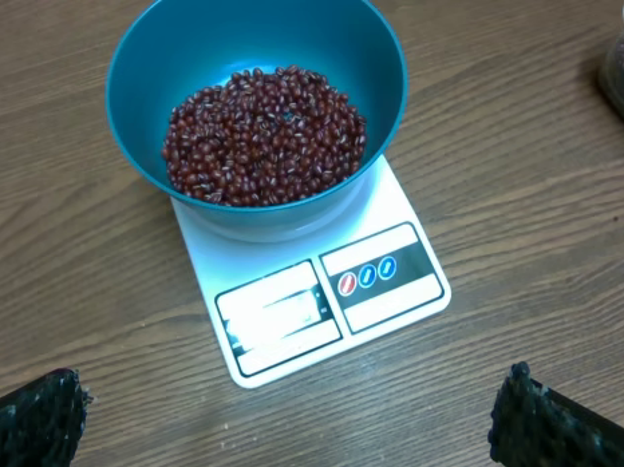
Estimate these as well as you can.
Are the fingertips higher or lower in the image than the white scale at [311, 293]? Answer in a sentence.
The fingertips are lower in the image.
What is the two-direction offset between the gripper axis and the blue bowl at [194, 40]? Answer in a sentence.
The gripper should go 2.7 in to the left and 2.6 in up.
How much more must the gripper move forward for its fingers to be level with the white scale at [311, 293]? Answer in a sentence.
Looking down the gripper's axis, the fingertips are behind the white scale by 6.6 in.
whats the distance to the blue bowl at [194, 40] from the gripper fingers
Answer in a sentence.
The gap between the jaw tips and the blue bowl is about 10.5 in.
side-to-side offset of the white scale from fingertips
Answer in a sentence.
With respect to the gripper tips, the lateral displacement of the white scale is 0.4 in to the right.
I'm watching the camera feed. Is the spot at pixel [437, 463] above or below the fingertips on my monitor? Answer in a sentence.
The spot at pixel [437, 463] appears below the fingertips in the photo.
